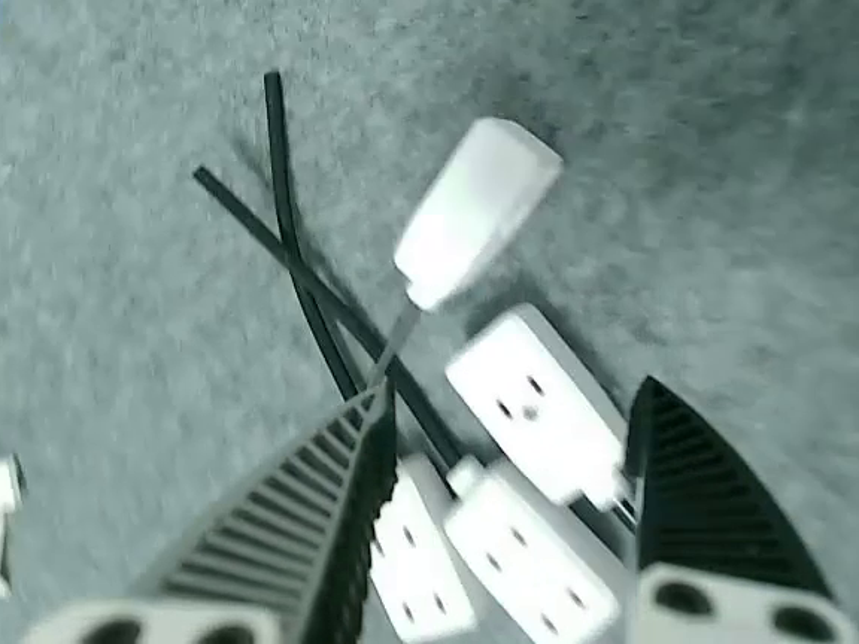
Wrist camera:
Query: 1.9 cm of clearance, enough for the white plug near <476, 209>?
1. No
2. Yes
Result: 1.
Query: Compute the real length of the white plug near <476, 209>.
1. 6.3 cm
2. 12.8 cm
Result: 1.
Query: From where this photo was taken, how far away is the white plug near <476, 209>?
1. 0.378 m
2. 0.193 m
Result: 2.
